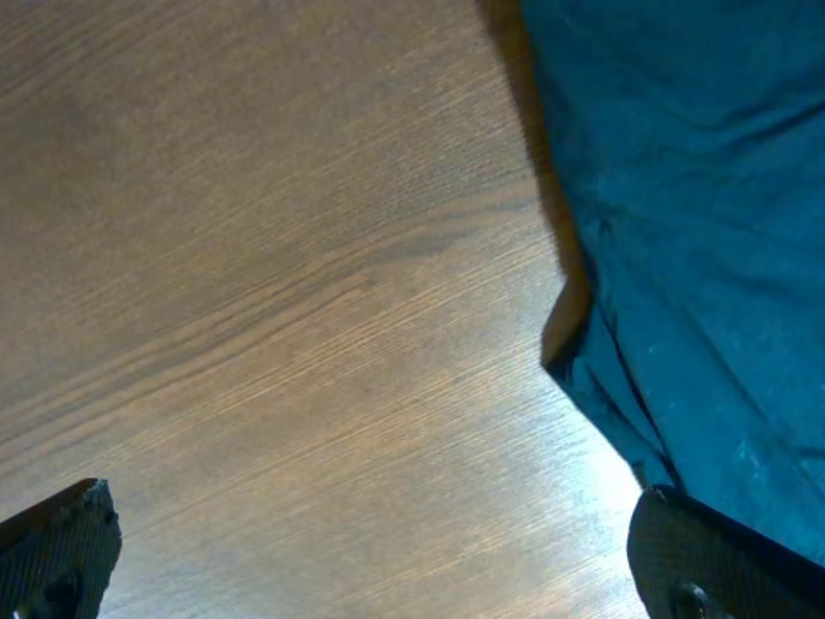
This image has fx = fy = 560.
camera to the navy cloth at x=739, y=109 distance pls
That's 264 millimeters.
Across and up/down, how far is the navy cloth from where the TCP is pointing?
I'd say 174 millimeters to the right and 48 millimeters up.
